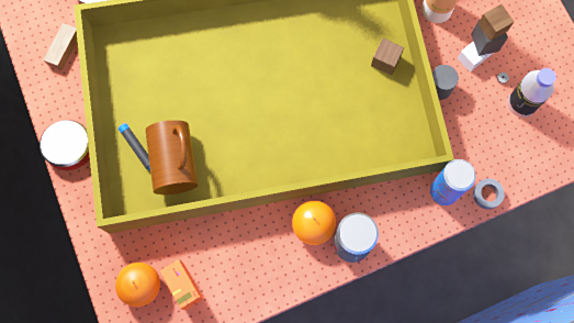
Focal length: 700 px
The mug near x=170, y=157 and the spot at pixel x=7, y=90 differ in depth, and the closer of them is the mug near x=170, y=157.
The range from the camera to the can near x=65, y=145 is 1.24 metres.
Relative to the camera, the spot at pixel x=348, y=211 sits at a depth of 1.24 metres.
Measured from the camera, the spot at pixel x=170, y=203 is 1.24 metres away.
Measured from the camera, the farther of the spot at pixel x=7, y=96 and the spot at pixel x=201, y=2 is the spot at pixel x=7, y=96.
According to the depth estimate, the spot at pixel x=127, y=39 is 1.32 metres from the camera.
